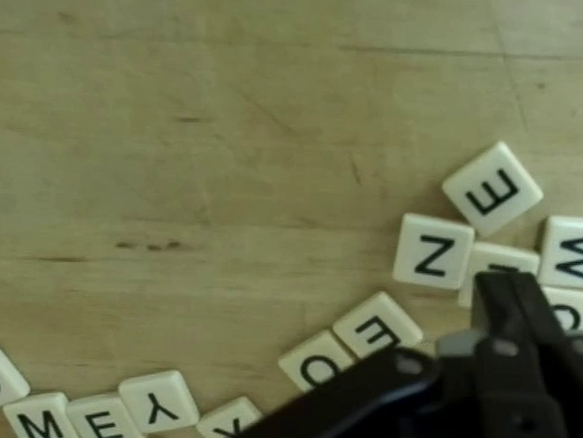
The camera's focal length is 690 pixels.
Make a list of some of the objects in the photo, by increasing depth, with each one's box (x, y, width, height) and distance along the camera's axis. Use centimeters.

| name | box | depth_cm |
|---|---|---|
| white letter tile | [442, 142, 102, 93] | 17.0 |
| white letter tile | [393, 213, 82, 77] | 17.8 |
| white letter tile | [332, 292, 91, 67] | 19.0 |
| white letter tile | [278, 331, 76, 61] | 19.6 |
| white letter tile | [118, 370, 81, 63] | 20.4 |

